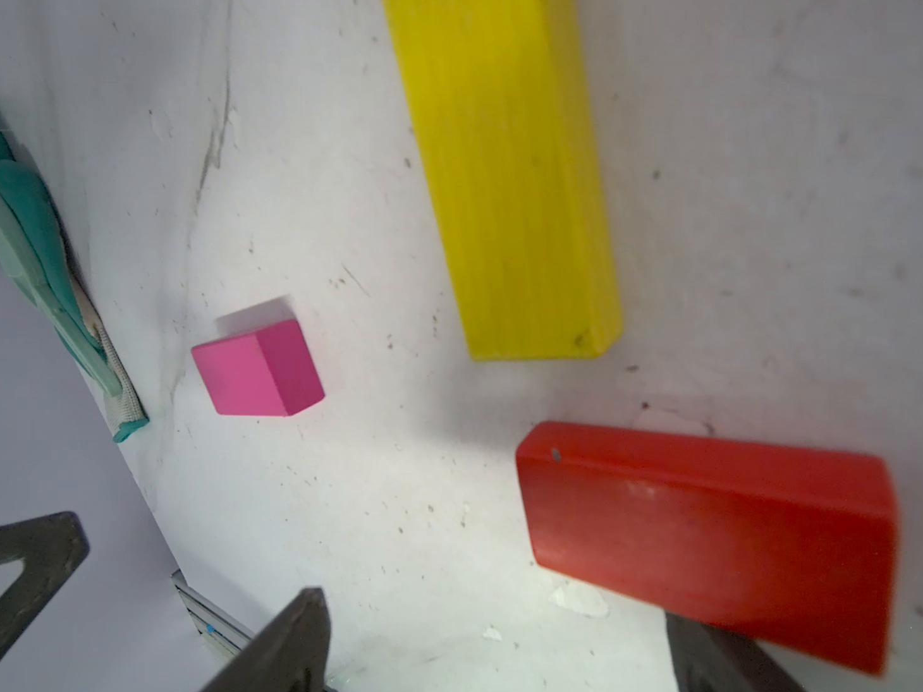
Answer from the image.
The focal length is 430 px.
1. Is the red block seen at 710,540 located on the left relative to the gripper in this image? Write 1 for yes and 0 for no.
0
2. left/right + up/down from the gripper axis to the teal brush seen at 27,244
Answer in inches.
left 11.5 in, then up 1.3 in
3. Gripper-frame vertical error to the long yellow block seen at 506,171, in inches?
up 3.3 in
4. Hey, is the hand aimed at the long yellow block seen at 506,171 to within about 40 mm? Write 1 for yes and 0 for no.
0
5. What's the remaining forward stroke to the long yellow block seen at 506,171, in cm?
1.3 cm
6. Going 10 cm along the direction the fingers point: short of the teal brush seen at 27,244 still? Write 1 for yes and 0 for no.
1
